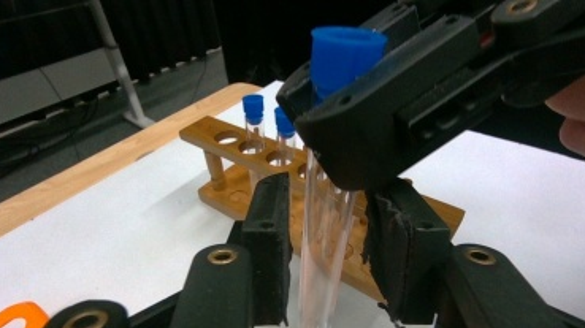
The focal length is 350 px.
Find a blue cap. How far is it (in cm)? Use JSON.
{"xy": [347, 48], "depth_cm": 7.2}
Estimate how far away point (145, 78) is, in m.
2.211
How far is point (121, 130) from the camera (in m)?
1.775
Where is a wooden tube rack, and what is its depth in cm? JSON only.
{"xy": [217, 137], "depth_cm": 30.3}
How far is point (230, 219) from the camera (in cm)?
34.2
